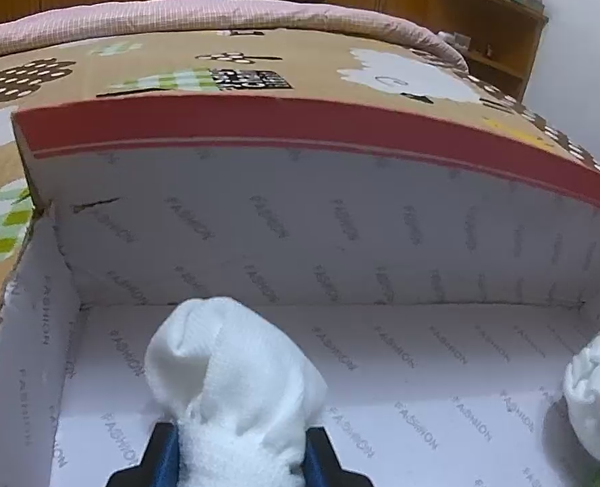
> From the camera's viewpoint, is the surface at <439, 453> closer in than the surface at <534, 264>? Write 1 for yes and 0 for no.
1
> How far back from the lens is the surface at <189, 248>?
14.2 cm
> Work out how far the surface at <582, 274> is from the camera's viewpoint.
18.5 cm
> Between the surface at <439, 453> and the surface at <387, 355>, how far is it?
4.5 cm
